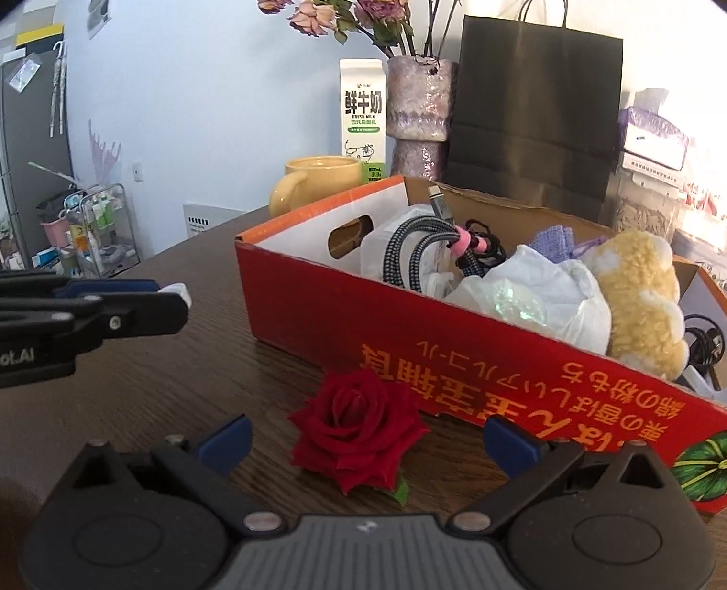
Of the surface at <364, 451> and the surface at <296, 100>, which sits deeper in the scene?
surface at <296, 100>
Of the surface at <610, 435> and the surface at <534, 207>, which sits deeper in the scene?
surface at <534, 207>
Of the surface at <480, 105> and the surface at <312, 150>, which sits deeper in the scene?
surface at <312, 150>
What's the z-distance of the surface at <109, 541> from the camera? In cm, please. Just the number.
3.7
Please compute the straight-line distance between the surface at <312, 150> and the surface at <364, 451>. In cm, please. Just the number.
79.8
